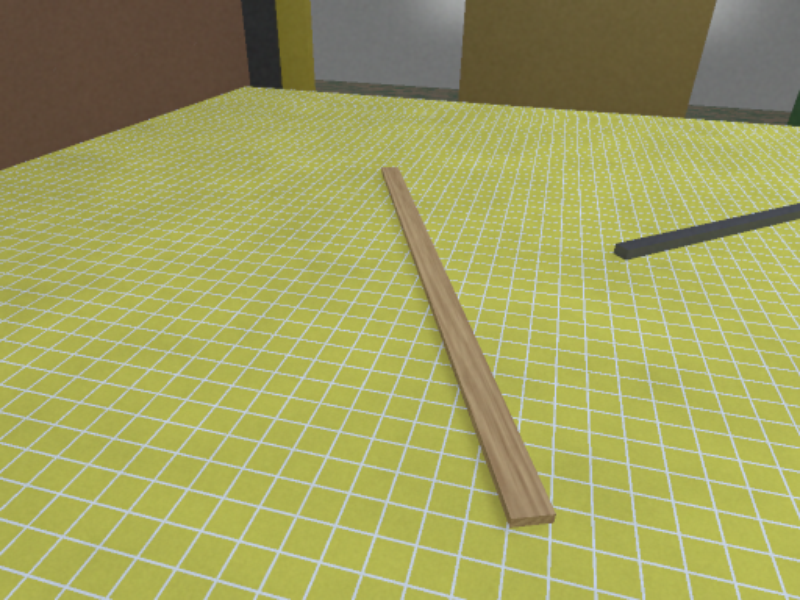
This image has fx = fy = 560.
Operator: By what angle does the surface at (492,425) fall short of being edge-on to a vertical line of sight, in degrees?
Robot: 90
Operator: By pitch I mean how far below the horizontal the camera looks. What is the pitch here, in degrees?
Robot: 31
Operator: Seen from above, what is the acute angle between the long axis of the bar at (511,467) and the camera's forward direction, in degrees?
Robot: 9
